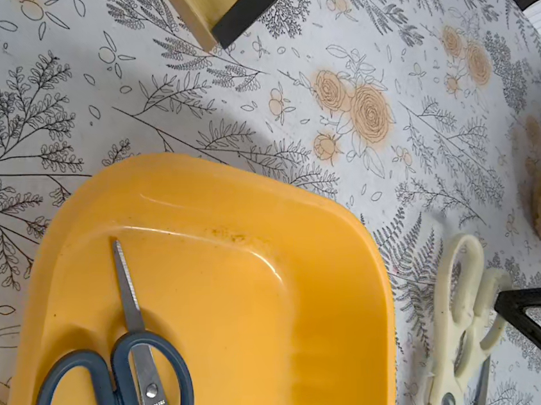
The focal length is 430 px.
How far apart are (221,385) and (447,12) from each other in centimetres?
36.5

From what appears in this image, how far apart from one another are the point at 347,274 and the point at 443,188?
7.14 inches

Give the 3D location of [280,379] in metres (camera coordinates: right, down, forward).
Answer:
(0.004, 0.094, 0.241)

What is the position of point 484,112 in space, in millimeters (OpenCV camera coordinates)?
(194, -76, 434)

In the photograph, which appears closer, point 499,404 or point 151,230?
point 151,230

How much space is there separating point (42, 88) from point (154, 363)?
0.13 meters

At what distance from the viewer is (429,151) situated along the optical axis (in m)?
0.37

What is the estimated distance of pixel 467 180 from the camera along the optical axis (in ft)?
1.31

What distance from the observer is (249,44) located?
27.2 cm

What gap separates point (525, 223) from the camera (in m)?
0.45

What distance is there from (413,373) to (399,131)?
6.63 inches

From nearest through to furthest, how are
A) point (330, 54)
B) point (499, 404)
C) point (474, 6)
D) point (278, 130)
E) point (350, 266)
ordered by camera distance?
point (350, 266) → point (278, 130) → point (330, 54) → point (499, 404) → point (474, 6)

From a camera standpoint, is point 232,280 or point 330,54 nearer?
point 232,280

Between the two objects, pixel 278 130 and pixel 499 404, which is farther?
pixel 499 404

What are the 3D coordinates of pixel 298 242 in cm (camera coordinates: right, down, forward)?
(1.3, 2.0, 22.9)

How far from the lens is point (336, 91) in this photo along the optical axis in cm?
31.3

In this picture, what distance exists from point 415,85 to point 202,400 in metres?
0.28

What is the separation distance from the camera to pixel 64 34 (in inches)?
7.92

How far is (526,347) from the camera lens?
16.53 inches

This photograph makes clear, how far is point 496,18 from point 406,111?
0.20 metres

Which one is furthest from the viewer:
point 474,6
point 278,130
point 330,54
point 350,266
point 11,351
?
point 474,6

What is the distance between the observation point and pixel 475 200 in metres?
0.40

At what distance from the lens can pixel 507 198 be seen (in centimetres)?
43.6
